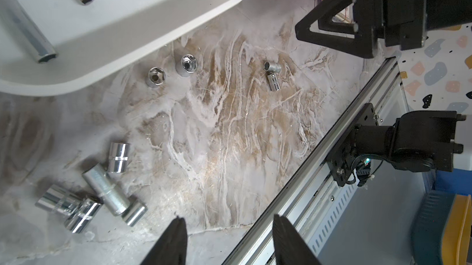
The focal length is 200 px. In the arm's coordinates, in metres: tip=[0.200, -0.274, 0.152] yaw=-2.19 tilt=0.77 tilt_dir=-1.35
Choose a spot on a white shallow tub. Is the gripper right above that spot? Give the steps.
White shallow tub: at (101, 35)
Where the gripper would land: (161, 175)
Error right in the image ≈ -0.058 m
Error up in the image ≈ 0.130 m
Image right, in the arm's axes = (cos(yaw), sin(yaw)) = (cos(-2.19), sin(-2.19)) = (-0.580, -0.814)
Image up, in the arm's axes = (-sin(yaw), cos(yaw)) = (0.814, -0.580)
Move = error right * image right + error up * image up = -0.058 * (-0.580, -0.814) + 0.130 * (0.814, -0.580) = (0.139, -0.028) m
Goal = tip + move = (0.200, -0.274) + (0.139, -0.028) = (0.339, -0.302) m
Distance to move = sqrt(0.139^2 + (-0.028)^2) = 0.142 m
Lined up (within 0.02 m)? 0.142 >= 0.02, so no
